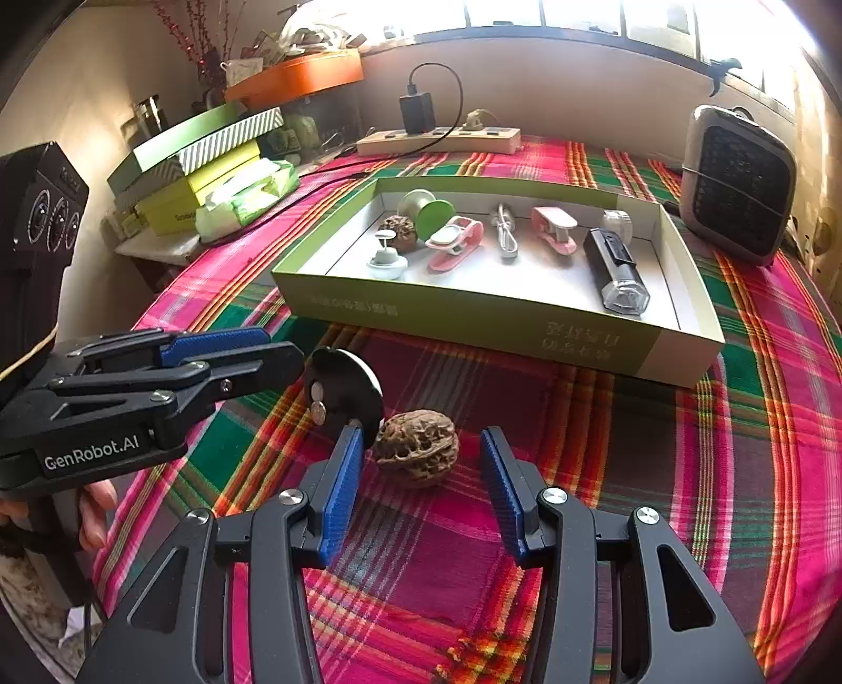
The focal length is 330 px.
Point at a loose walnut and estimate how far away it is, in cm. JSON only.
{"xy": [415, 455], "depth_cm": 10.7}
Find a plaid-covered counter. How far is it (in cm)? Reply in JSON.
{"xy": [657, 499], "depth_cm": 9.7}
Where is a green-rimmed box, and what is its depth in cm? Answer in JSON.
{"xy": [500, 321], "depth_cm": 14.0}
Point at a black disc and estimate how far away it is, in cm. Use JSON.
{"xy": [345, 392], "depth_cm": 12.9}
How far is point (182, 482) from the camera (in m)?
0.134
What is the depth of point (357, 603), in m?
0.093
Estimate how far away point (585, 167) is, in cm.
32.6
